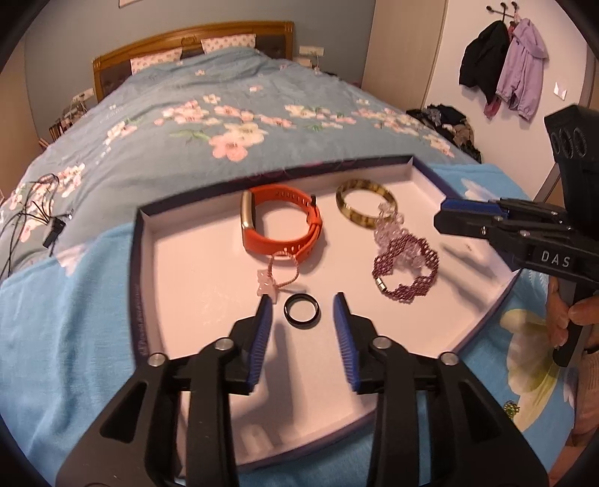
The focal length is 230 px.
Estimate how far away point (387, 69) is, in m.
1.669
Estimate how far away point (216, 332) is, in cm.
12.7
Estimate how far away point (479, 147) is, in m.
1.172
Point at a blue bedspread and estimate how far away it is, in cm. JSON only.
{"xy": [152, 154], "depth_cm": 32.7}
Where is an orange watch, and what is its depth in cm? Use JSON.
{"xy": [254, 242], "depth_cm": 15.2}
